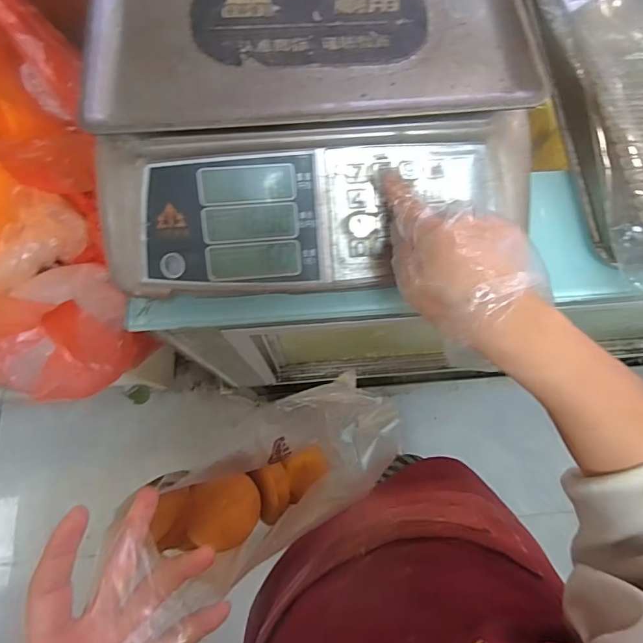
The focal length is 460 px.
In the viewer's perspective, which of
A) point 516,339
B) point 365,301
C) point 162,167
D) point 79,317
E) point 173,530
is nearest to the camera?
point 516,339

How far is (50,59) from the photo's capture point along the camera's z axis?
16.46 inches

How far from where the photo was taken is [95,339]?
446 mm

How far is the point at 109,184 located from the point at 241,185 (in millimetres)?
101

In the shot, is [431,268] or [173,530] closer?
[431,268]

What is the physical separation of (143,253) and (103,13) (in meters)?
0.18

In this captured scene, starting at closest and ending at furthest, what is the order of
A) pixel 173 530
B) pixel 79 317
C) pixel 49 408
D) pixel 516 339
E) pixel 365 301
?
1. pixel 516 339
2. pixel 365 301
3. pixel 79 317
4. pixel 173 530
5. pixel 49 408

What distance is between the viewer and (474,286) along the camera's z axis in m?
0.28

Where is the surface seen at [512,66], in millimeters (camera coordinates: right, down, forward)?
(146, -196, 327)

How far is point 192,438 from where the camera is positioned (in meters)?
1.35

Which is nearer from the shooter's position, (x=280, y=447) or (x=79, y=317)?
(x=79, y=317)

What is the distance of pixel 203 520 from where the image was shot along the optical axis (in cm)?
53.1

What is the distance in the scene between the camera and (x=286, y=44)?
13.14 inches

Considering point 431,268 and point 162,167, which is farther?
point 162,167

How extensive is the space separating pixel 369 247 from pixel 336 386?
0.633ft

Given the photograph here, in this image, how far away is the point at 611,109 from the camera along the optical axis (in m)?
0.37

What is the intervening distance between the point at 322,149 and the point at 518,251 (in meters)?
0.16

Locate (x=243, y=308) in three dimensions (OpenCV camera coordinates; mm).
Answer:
(-65, -14, 391)

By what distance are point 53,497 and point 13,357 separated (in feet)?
3.30

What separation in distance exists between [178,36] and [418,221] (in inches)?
9.20

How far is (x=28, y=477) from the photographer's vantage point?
1.27 meters

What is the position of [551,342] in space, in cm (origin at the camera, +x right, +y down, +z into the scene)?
(14.4, 1.1, 28.8)

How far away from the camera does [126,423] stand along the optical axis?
4.274 feet
